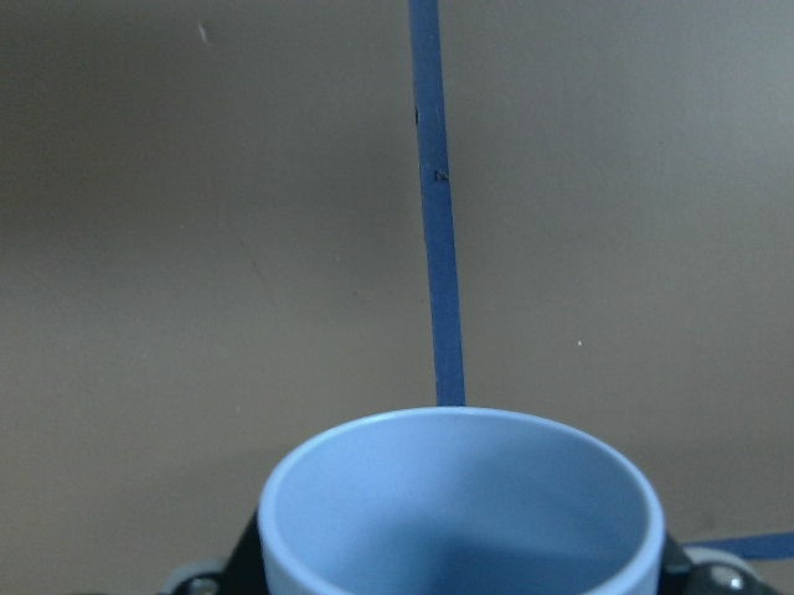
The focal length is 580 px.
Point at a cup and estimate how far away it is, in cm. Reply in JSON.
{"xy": [428, 501], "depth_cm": 13.9}
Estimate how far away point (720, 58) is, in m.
0.207
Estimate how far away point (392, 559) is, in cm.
13.9
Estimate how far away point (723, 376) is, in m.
0.209
